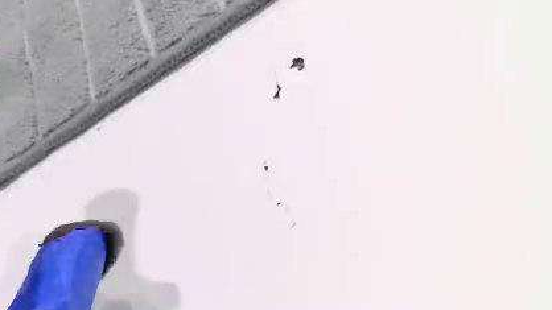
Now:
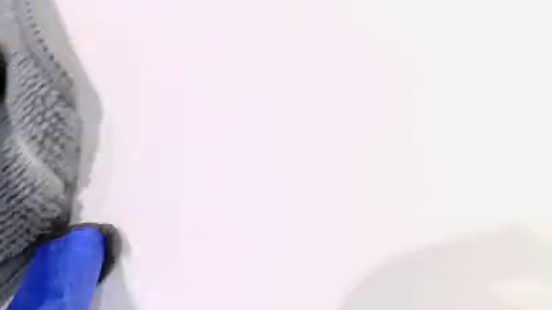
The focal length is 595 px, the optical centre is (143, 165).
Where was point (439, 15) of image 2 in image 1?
out of view
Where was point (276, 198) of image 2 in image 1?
out of view
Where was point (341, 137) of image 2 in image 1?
out of view
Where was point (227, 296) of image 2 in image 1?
out of view
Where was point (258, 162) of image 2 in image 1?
out of view
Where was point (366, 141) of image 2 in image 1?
out of view
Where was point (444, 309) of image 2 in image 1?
out of view
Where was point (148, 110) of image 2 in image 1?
out of view
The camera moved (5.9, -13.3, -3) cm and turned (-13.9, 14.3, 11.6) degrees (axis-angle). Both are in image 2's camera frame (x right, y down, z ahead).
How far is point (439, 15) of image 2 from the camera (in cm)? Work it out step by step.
Match in image 1: out of view, so can't triangulate
Estimated depth: about 11.7 cm
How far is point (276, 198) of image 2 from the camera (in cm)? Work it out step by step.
Match in image 1: out of view, so can't triangulate
Estimated depth: about 13.2 cm
